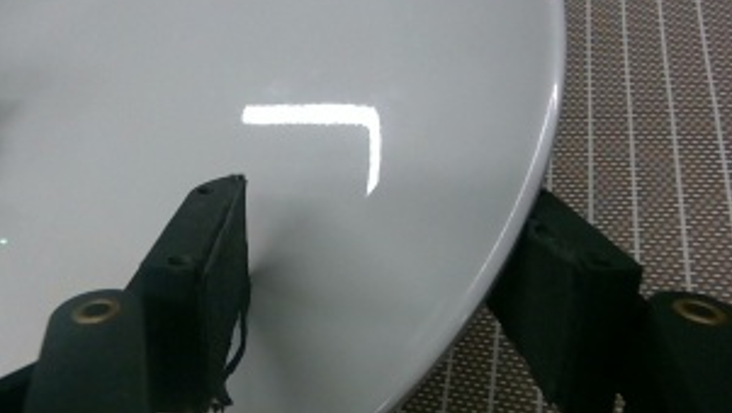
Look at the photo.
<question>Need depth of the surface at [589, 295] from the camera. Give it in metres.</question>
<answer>0.069 m</answer>
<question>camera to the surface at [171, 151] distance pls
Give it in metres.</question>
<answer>0.123 m</answer>
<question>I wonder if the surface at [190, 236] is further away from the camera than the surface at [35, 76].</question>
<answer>No</answer>
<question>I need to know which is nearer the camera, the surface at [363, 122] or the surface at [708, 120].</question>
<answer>The surface at [363, 122]</answer>
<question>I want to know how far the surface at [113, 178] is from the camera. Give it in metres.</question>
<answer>0.127 m</answer>
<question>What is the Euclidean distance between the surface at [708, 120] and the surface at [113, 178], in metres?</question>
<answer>0.190 m</answer>
